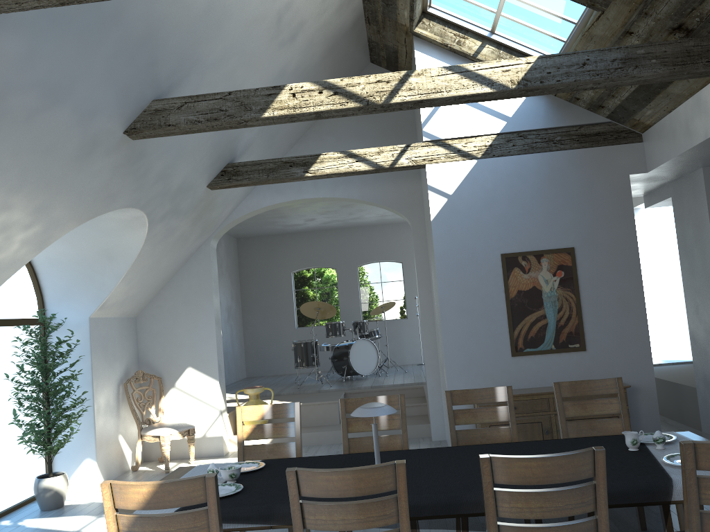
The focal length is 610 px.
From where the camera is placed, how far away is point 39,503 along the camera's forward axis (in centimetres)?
579

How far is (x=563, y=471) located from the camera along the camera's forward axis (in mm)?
2283

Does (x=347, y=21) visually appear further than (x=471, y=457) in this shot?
Yes

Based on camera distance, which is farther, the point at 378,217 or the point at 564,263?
the point at 378,217

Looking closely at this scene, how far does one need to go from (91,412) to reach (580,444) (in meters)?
5.18

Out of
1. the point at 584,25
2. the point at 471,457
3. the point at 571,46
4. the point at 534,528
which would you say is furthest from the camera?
the point at 571,46

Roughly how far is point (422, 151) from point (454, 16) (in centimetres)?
141

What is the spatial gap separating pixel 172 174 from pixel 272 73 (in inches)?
53.4

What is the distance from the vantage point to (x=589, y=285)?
20.3 ft

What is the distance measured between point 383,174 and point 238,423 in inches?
166

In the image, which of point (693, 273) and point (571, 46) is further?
point (693, 273)

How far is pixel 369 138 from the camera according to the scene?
778 centimetres

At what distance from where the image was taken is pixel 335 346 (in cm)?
1077

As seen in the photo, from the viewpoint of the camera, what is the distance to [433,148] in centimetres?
643

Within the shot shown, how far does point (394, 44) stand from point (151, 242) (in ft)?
11.4

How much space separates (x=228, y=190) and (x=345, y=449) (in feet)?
12.8

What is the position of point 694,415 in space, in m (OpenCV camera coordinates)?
(3.79, 1.68, 6.87)

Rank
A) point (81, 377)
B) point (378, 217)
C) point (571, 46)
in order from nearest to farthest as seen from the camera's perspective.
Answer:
point (571, 46), point (81, 377), point (378, 217)

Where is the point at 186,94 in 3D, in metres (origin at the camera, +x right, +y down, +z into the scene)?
(-1.36, -1.38, 4.94)

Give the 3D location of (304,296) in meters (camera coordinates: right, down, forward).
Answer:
(-1.06, 0.64, 13.00)

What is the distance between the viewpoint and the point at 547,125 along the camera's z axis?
20.8 ft

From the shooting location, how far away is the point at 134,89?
435cm

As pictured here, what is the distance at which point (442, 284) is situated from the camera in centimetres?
630
